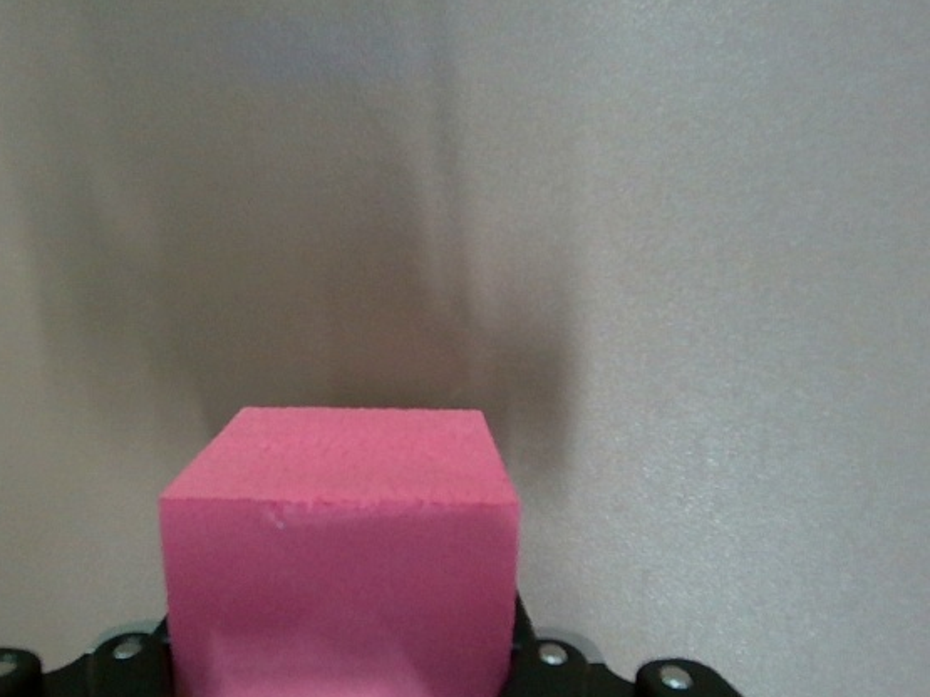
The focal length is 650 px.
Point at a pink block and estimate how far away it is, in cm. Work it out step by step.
Location: (339, 542)
Endpoints: (166, 584), (515, 584)
Span in pixels = 515 - 166 = 349 px
True span: about 5.8 cm
Depth = focal length * true span / span in pixels = 650 * 5.8 / 349 = 10.8 cm
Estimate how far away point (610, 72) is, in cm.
14.7
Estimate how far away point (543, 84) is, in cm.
15.0
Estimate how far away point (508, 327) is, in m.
0.164
